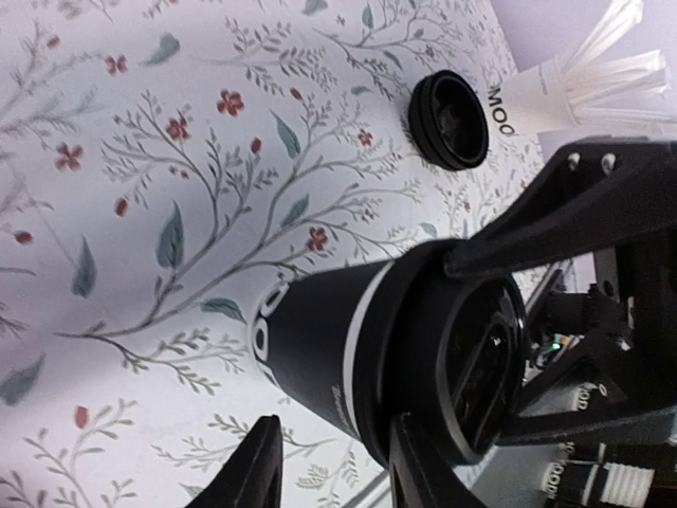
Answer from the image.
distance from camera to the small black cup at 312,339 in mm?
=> 120
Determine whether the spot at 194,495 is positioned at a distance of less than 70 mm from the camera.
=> no
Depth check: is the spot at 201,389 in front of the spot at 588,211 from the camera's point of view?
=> no
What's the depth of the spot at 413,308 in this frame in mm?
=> 102
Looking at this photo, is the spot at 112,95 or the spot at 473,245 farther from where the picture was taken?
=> spot at 112,95
